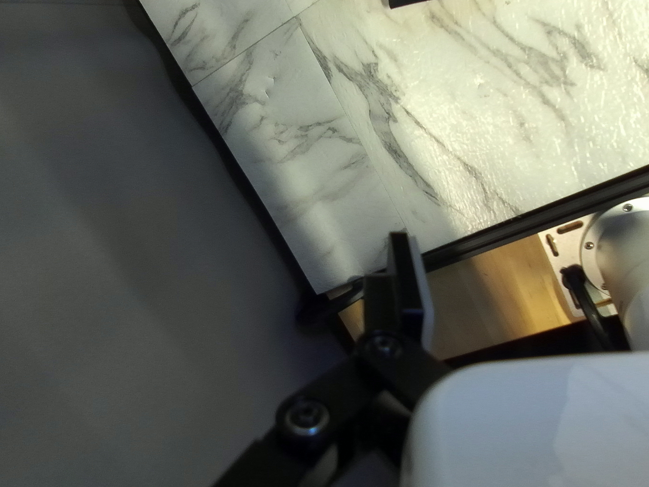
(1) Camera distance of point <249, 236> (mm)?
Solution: 648 millimetres
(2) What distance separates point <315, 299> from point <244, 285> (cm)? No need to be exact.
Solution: 12 centimetres
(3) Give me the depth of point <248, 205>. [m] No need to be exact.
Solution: 0.67 metres
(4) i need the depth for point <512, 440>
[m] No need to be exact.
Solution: 0.07 metres
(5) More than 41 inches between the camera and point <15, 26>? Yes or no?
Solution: no
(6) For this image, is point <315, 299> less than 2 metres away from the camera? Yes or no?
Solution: yes
